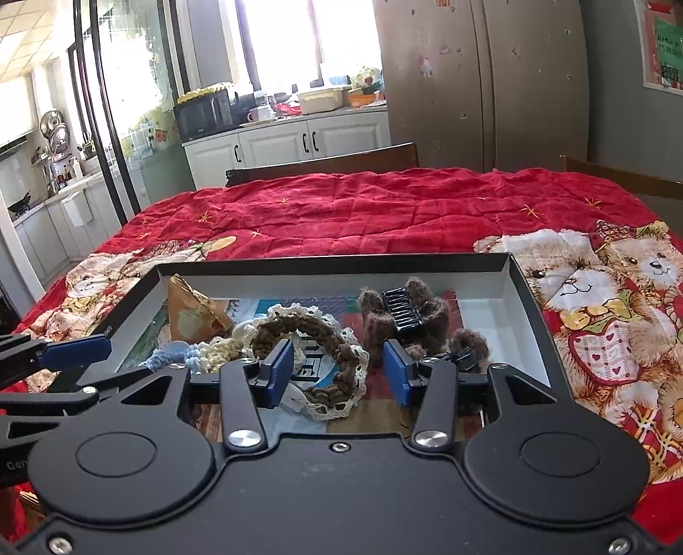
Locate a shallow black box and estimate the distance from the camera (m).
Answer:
(333, 262), 0.246 m

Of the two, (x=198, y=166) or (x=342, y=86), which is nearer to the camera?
(x=342, y=86)

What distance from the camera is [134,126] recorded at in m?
1.561

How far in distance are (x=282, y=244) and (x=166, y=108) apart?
2.147m

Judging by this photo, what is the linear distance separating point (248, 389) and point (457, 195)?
0.405m

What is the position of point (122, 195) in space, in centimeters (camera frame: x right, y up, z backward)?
(-131.4, 44.3, -156.3)

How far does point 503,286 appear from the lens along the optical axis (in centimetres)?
21.6

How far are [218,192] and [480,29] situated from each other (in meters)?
1.163

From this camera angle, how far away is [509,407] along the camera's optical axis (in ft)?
0.202

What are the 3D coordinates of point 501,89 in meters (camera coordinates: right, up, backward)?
(0.650, 0.718, -1.011)

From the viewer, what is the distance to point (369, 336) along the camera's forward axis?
0.182 meters

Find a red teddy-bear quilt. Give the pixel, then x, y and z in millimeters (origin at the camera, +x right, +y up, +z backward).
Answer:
(363, 209), at (30, 75, -402)

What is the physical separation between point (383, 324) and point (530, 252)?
0.628 feet

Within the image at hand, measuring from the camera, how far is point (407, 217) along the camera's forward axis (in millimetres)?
368

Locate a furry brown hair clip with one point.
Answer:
(401,314)

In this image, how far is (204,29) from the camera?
1697 millimetres

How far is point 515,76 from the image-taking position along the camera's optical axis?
96.0cm

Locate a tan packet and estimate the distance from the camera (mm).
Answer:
(192,316), 217 mm

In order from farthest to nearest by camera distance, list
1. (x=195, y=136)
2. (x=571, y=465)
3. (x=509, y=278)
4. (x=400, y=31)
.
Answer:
(x=195, y=136) → (x=400, y=31) → (x=509, y=278) → (x=571, y=465)

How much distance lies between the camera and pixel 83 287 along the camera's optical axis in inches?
14.21

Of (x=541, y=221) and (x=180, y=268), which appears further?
(x=541, y=221)
